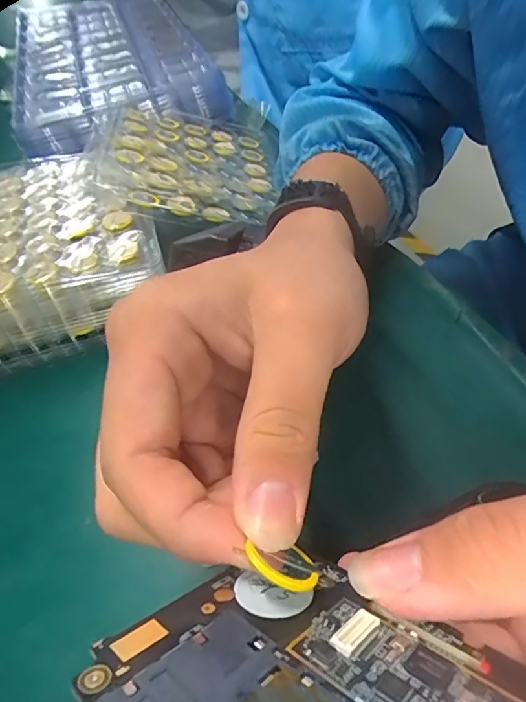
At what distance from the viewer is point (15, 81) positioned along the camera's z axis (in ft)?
1.588

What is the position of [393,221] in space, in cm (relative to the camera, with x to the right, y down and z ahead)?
(9.2, -9.1, 32.6)

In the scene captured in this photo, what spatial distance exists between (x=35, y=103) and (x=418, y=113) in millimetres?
381

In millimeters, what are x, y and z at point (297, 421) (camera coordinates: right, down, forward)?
(10, 20, 133)

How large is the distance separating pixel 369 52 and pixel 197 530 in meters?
0.333

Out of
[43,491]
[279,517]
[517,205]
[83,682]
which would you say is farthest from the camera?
[517,205]

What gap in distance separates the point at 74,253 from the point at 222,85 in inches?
11.06

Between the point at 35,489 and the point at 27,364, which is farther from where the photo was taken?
the point at 27,364

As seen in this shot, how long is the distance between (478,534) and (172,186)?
0.302 meters

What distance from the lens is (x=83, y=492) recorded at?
0.853 feet

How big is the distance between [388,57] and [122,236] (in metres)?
0.208

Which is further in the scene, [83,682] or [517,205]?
[517,205]

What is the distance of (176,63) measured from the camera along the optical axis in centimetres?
50.1

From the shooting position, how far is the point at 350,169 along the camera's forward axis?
11.64 inches

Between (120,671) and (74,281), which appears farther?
(74,281)

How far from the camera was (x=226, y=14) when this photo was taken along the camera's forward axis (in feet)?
2.540

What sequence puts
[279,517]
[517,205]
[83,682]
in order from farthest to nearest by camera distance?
[517,205] > [279,517] > [83,682]

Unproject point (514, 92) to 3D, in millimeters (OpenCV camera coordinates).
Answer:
(138, -142, 252)

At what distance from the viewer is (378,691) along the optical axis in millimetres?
91

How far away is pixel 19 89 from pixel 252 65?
292 millimetres

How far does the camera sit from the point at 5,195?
343 millimetres

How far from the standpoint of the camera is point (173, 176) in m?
0.345

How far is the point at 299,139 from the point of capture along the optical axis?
1.002 ft
